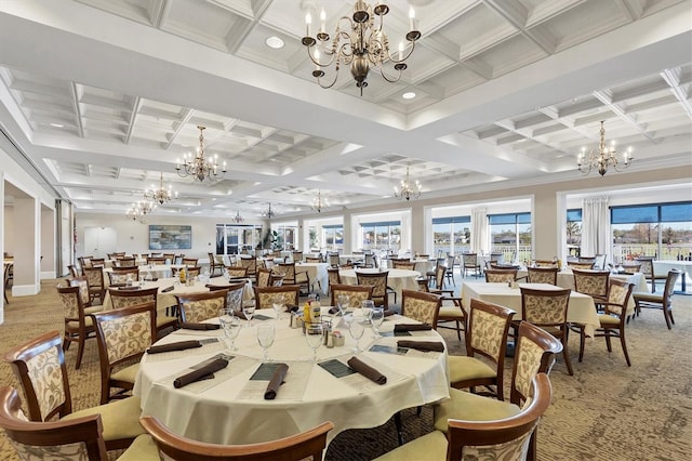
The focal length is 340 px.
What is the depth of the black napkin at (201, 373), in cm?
154.9
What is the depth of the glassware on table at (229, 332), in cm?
194.9
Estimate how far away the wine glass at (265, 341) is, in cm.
173.6
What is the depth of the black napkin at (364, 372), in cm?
159.4
